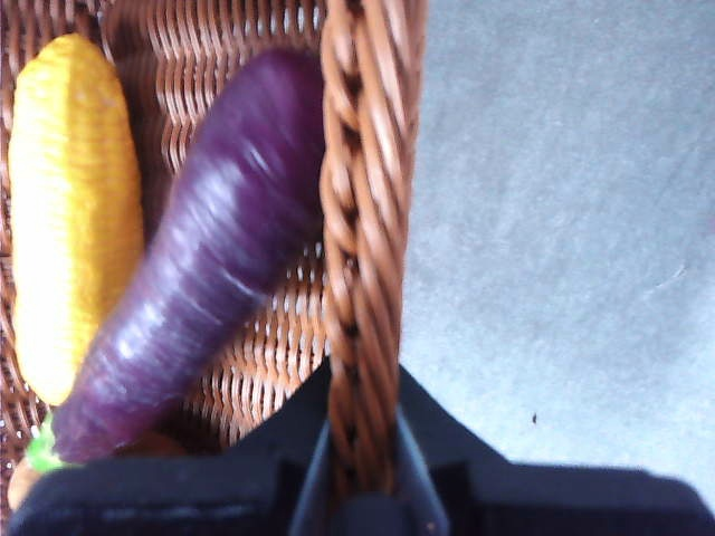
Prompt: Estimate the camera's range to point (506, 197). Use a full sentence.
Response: Along the camera's viewing axis, point (506, 197) is 272 mm out.

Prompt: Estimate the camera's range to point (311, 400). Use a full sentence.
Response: Along the camera's viewing axis, point (311, 400) is 100 mm out.

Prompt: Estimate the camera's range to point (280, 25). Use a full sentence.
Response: Along the camera's viewing axis, point (280, 25) is 158 mm out.

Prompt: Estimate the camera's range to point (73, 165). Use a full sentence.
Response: Along the camera's viewing axis, point (73, 165) is 172 mm out.

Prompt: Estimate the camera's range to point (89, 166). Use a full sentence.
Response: Along the camera's viewing axis, point (89, 166) is 175 mm out.

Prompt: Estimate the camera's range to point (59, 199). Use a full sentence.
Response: Along the camera's viewing axis, point (59, 199) is 172 mm out.

